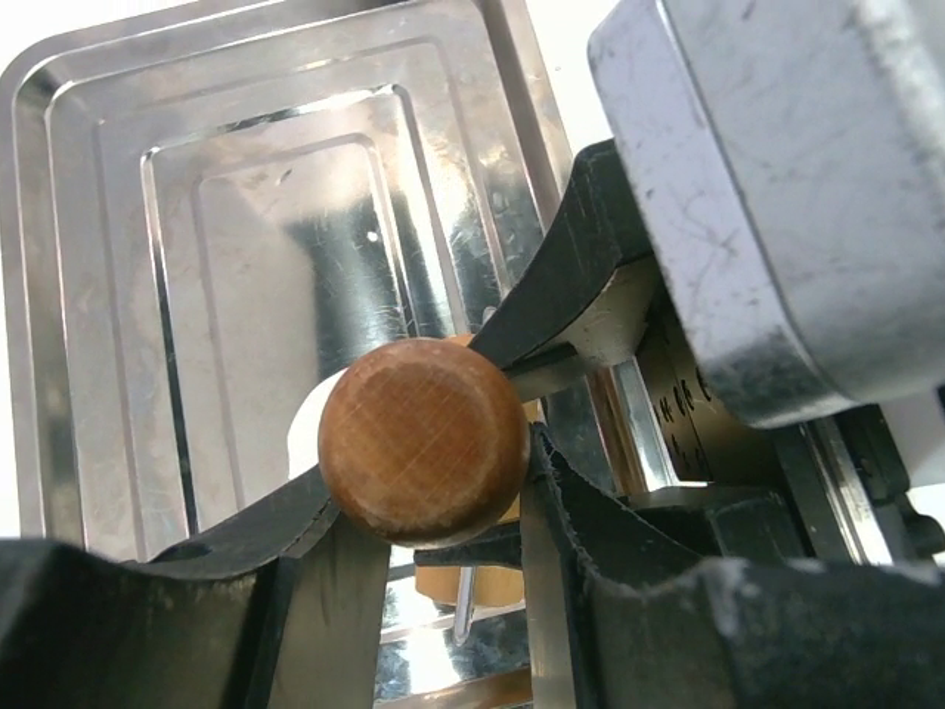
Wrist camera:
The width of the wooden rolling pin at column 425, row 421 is 1.1 inches.
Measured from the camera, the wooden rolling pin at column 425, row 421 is 3.4 inches away.
